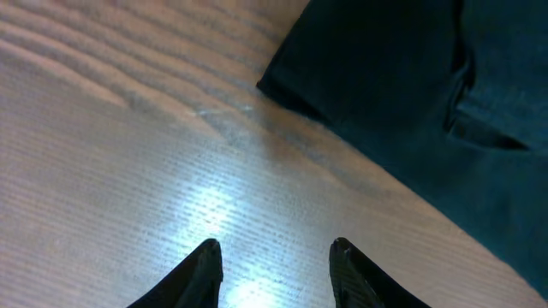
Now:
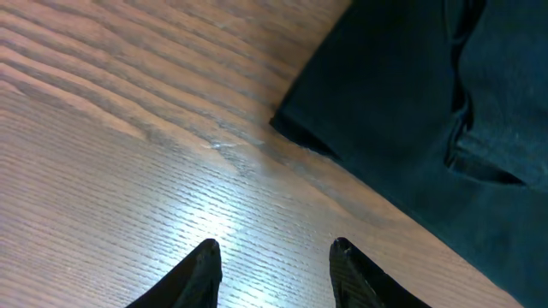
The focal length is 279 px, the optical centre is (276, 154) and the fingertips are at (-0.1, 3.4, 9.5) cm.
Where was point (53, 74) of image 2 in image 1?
[26, 36]
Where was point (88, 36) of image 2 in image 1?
out of view
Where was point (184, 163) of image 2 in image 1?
[169, 132]
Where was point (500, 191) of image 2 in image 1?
[502, 157]
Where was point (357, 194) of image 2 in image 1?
[351, 163]
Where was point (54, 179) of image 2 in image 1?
[35, 150]
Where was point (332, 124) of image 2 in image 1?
[324, 88]
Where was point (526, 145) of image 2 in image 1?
[531, 107]
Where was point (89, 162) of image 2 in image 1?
[70, 132]
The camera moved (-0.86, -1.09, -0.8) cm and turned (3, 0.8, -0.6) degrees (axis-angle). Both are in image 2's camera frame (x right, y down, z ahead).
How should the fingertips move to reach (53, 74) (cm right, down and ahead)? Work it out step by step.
In image 1: (26, 36)
Lens distortion: small
Corrected for the turn = (26, 36) rotated by (-3, -0.8, 0.6) degrees = (25, 49)
Disparity in x = 25 - 53 = -28 px
Pixels from centre = 25 - 276 = -251 px
Depth = (focal length * move right - pixels from centre * move ahead) / disparity = (279 * (-0.86) - (-251) * (-0.8)) / (-28) = (-239.94 - 200.8) / (-28) = -440.74 / (-28) = 15.7 cm
Right of the camera ~ -12.7 cm
Down from the camera ~ -4.6 cm
From the fingertips = (right, down, depth) - fingertips = (-12.7, -4.6, 15.7) - (-0.1, 3.4, 9.5) = (-12.6, -8.0, 6.2) cm
Between the fingers? no
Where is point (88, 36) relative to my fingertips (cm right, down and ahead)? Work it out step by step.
In image 1: out of view, so can't triangulate
Estimated depth ~ 16.0 cm
Right of the camera ~ -10.9 cm
Down from the camera ~ -6.9 cm
From the fingertips = (right, down, depth) - fingertips = (-10.9, -6.9, 16.0) - (-0.1, 3.4, 9.5) = (-10.8, -10.3, 6.5) cm
Between the fingers? no
